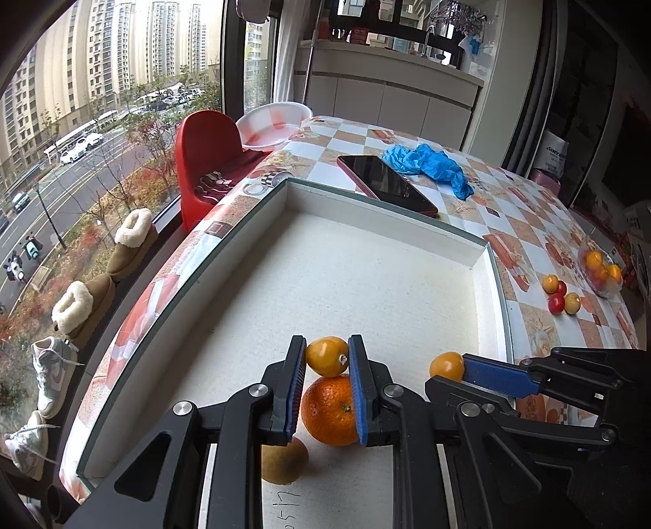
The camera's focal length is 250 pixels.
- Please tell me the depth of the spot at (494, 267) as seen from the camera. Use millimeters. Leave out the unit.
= 187
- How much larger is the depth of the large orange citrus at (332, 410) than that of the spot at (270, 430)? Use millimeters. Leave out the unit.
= 34
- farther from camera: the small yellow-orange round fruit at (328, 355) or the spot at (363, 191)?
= spot at (363, 191)
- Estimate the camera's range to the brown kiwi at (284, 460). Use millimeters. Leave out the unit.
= 87
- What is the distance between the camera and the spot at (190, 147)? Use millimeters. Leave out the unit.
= 633
